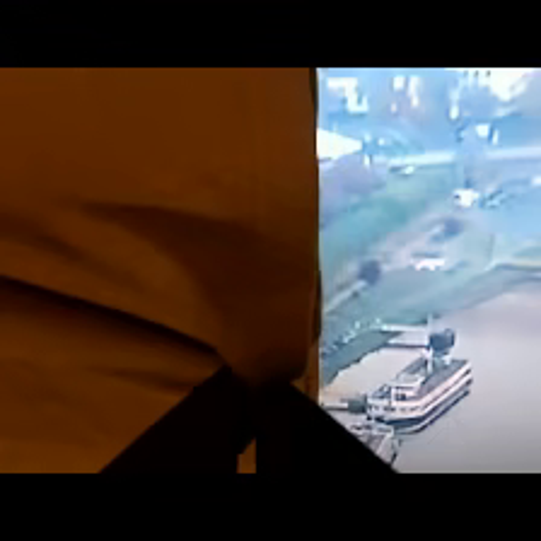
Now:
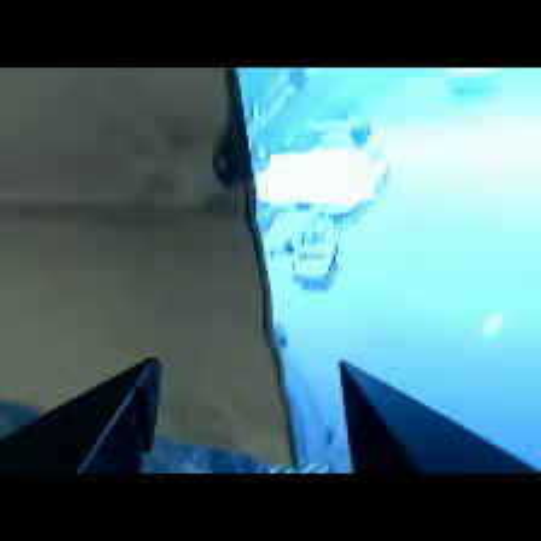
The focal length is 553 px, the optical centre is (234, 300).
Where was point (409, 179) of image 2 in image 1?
[477, 405]
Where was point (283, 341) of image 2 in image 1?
out of view
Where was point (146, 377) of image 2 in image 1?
on the gripper
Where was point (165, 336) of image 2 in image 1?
out of view
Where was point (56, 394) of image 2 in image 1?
out of view
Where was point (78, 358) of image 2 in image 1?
out of view
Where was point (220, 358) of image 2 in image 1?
out of view
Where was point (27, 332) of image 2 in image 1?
out of view
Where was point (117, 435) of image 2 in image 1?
on the gripper
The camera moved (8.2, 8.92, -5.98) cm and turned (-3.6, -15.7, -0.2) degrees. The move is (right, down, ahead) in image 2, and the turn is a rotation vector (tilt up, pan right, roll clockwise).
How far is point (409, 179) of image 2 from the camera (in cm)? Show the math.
Match in image 1: (477, 405)
Lens distortion: small
Without the rotation = (477, 405) rotated by (3.6, 15.7, 0.2) degrees = (684, 386)
Disparity in x = 684 - 409 = 275 px
Pixels from centre = 684 - 234 = 450 px
Depth = (focal length × move right - pixels from centre × move ahead) / disparity = (553 × 8.2 - 450 × (-5.98)) / 275 = (4534.6 - (-2691)) / 275 = 7225.6 / 275 = 26.3 cm
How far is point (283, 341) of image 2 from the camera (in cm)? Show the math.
Match in image 1: out of view, so can't triangulate
Depth ≈ 33.5 cm
